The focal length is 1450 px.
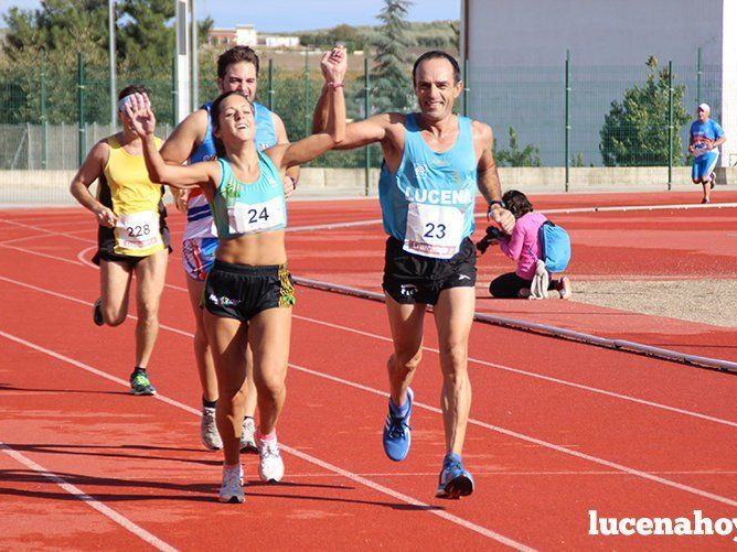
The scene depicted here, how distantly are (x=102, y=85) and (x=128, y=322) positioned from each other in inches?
791

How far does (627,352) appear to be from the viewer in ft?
36.2

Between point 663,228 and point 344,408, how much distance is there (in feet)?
53.9

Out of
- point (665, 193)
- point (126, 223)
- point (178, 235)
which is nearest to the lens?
point (126, 223)

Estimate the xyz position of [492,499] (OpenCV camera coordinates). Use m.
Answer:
(0.56, 1.01, 6.55)

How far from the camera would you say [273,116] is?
774cm

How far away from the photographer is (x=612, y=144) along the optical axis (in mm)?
38443

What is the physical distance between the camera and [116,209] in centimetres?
941

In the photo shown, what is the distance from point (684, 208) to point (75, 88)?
13463 mm

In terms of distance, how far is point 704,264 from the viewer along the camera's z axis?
18.4 meters

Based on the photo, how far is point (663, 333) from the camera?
12.1 meters

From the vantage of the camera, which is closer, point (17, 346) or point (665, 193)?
point (17, 346)

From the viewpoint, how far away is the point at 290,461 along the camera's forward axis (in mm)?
7364

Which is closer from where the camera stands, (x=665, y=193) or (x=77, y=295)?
(x=77, y=295)

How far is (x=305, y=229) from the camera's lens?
24.3 m

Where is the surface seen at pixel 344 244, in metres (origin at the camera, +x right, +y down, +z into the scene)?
(-0.36, -0.48, 21.87)

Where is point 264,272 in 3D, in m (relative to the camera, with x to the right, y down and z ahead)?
(-0.46, -0.01, 6.39)

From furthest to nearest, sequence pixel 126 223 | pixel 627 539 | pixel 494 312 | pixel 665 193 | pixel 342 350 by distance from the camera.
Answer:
1. pixel 665 193
2. pixel 494 312
3. pixel 342 350
4. pixel 126 223
5. pixel 627 539

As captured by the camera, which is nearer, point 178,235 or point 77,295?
point 77,295

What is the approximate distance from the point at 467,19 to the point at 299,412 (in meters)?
42.1

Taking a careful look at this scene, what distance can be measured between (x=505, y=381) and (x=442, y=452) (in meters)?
2.26

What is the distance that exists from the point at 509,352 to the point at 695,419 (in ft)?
8.88

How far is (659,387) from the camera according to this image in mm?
9520
